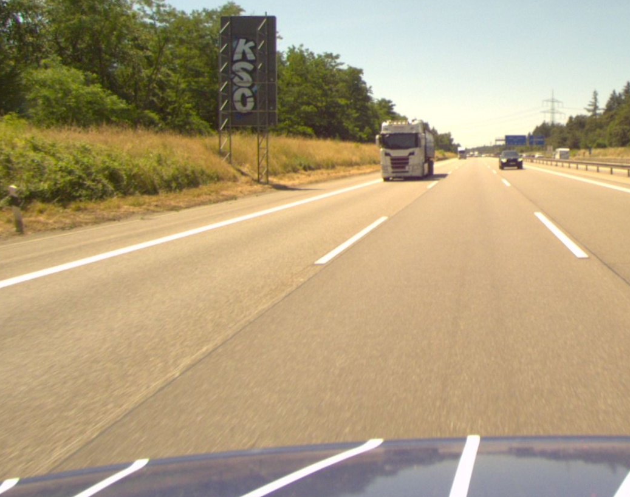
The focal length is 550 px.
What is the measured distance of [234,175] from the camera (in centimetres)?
2863

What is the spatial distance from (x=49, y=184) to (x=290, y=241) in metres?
9.06

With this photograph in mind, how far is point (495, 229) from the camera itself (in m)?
11.3

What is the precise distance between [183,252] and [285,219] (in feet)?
15.8

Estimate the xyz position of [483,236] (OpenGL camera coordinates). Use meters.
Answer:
(3.31, 0.18, -10.48)

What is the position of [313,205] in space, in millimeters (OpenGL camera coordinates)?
(147, 1477, -19561)

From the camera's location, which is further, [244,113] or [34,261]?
[244,113]

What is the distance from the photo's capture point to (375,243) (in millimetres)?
10659

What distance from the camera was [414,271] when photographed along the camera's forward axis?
791 centimetres

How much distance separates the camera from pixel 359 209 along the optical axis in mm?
17246

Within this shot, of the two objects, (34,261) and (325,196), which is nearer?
(34,261)

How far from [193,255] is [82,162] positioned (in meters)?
10.4

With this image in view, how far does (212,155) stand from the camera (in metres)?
28.1

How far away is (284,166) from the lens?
120 feet

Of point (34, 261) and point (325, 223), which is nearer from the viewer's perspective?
point (34, 261)

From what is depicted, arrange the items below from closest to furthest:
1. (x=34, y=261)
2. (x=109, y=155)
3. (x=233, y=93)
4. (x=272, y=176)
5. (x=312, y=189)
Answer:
(x=34, y=261), (x=109, y=155), (x=312, y=189), (x=233, y=93), (x=272, y=176)

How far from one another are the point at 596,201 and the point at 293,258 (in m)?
10.5

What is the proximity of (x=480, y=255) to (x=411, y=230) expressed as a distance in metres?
3.42

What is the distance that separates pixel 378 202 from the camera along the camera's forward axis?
753 inches

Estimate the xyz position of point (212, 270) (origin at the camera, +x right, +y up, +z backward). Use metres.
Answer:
(-1.38, -0.28, -9.30)

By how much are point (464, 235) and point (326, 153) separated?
37.2 meters

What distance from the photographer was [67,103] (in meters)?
36.2

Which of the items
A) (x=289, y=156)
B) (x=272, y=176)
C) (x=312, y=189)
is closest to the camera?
(x=312, y=189)
